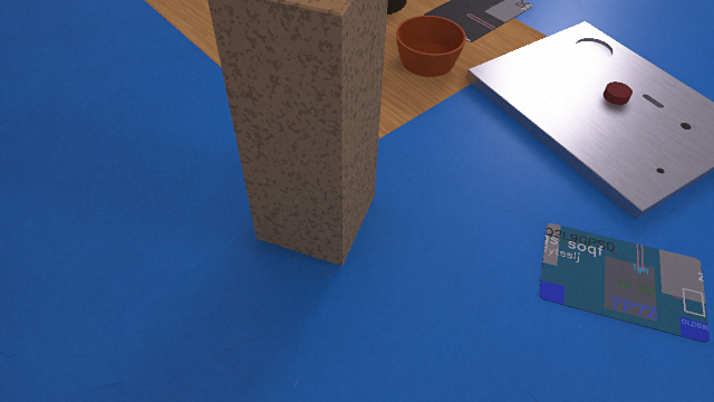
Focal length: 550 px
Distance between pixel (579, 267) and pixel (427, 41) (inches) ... 8.7
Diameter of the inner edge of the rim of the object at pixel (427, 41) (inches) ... 1.9
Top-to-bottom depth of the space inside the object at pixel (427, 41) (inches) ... 0.8
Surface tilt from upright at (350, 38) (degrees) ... 0
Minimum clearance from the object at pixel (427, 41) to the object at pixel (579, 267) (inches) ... 5.8
